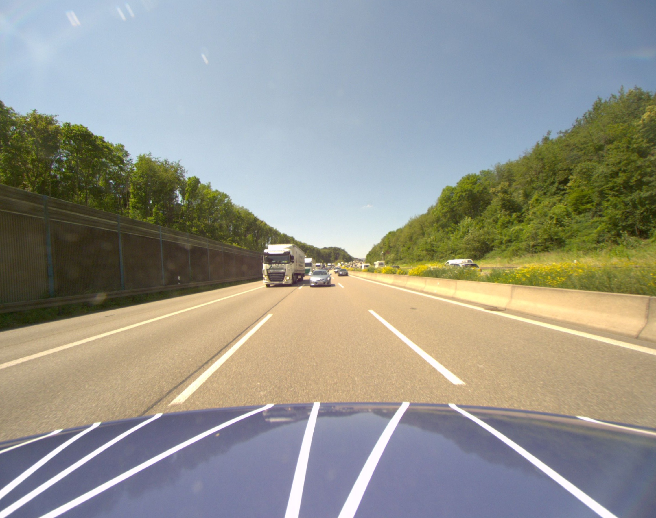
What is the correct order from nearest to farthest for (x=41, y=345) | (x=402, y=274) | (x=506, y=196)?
(x=41, y=345), (x=402, y=274), (x=506, y=196)

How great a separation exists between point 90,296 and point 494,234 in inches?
2444

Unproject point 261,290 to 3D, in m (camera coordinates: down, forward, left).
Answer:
(2.59, 21.03, 5.48)

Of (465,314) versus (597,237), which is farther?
(597,237)

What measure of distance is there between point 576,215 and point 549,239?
208 inches

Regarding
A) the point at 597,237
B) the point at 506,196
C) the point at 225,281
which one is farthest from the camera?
the point at 506,196

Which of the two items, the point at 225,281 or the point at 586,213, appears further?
the point at 586,213

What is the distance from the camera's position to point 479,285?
1222 centimetres

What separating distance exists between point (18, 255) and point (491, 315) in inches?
679

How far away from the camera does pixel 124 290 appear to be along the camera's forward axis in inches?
558

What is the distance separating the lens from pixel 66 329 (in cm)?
790

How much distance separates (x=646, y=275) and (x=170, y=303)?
17.7 metres

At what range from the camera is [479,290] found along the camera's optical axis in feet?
34.0

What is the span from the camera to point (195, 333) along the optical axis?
275 inches

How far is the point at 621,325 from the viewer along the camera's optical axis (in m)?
5.52

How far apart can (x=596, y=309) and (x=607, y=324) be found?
40 centimetres

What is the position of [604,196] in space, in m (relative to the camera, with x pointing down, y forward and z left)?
(-8.59, 38.89, -38.32)

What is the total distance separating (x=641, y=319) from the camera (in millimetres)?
5229

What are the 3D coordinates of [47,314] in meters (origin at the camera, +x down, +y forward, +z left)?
(2.14, 9.45, 10.69)

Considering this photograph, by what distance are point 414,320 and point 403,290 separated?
963 cm

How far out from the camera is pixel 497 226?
61.7 m

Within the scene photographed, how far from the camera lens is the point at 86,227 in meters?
12.8
